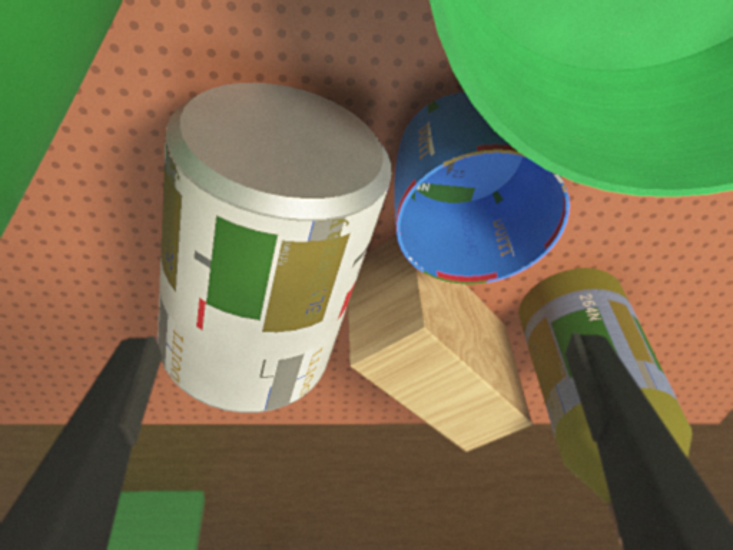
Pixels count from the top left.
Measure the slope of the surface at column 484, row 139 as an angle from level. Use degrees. 89
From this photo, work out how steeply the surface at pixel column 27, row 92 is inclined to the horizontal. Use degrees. 88
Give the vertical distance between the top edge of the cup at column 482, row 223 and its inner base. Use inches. 2
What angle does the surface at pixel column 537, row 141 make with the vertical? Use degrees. 2
